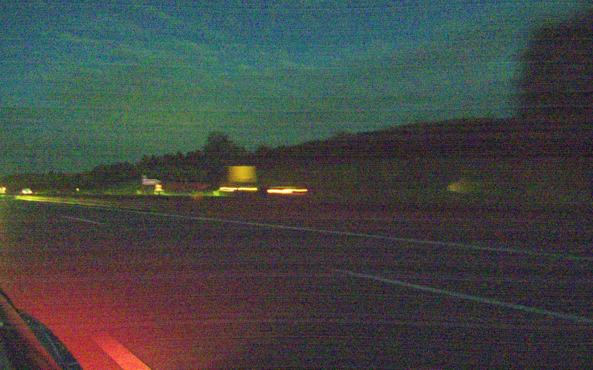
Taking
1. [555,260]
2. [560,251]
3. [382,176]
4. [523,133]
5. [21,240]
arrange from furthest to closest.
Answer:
[382,176] > [523,133] > [21,240] > [560,251] > [555,260]

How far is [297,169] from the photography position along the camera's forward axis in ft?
164

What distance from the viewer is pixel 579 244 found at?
6.77m

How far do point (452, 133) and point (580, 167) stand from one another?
513 inches

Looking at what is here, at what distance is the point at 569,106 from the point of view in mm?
27601

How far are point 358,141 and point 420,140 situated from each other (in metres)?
8.62

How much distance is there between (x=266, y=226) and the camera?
1155 cm

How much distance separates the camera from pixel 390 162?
3923 centimetres

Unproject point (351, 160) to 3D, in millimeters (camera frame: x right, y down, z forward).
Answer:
(8475, -3290, 44154)

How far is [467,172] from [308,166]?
78.5ft

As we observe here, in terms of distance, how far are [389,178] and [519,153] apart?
12.5m

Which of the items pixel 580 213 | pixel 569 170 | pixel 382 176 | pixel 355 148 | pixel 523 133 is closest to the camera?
pixel 580 213

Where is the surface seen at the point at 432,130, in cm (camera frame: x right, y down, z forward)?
(1776, -660, 3896)

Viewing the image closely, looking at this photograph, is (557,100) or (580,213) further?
(557,100)

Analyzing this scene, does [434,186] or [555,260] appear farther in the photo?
[434,186]

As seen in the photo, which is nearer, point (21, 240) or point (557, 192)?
point (21, 240)

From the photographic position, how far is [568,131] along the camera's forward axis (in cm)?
2560

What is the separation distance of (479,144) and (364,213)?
102 feet

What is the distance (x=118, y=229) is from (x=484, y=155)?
112 feet

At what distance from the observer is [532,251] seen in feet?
21.2

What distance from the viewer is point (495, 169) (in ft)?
97.0

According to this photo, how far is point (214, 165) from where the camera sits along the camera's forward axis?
243 ft

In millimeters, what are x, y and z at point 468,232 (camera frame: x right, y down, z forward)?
(4721, 1268, 8226)
